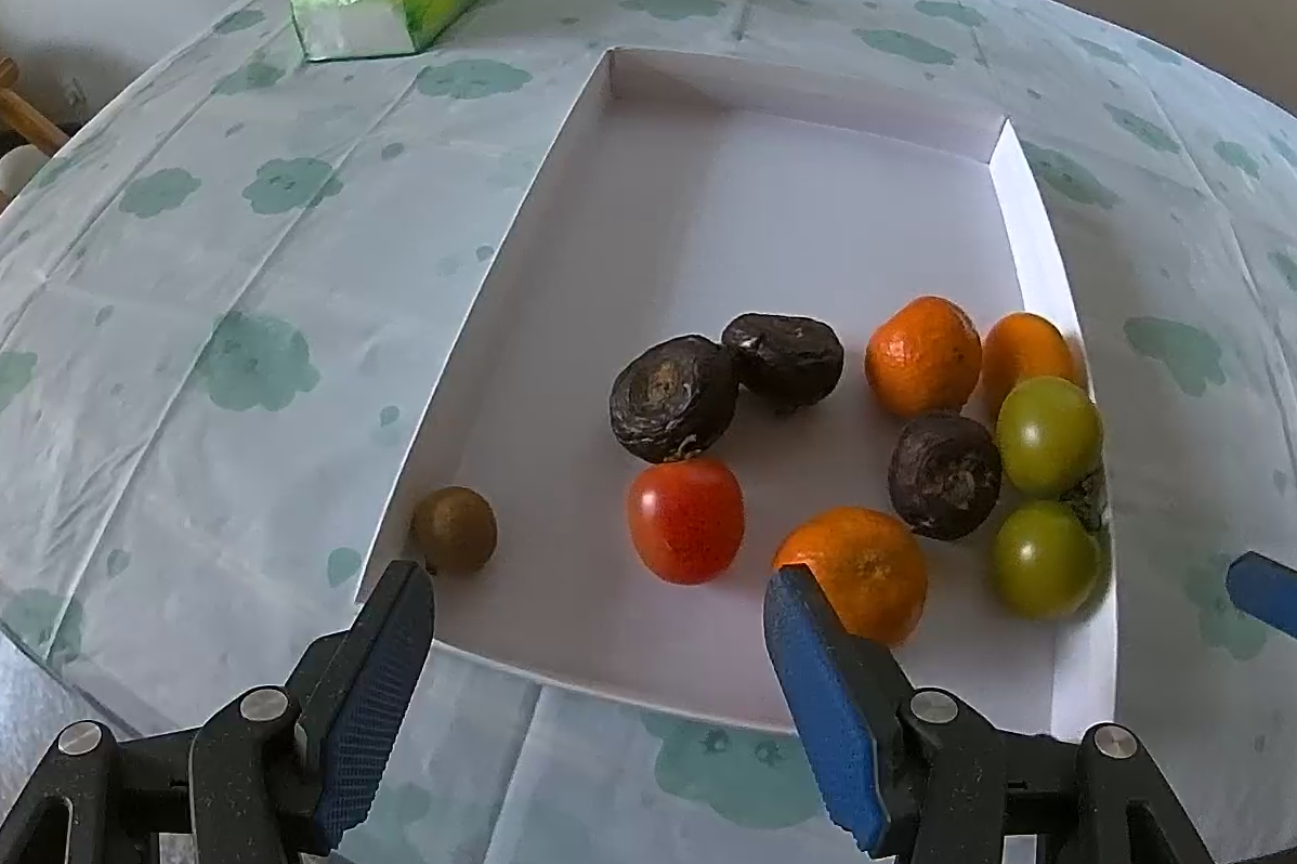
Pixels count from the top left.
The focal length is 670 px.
Input: True or false: from the camera, it is false that the red tomato near (685, 509) is right of the green tomato near (1046, 426)?
Output: True.
Input: Is a small leftward camera yaw a good way to centre the green tomato near (1046, 426)?
Output: No.
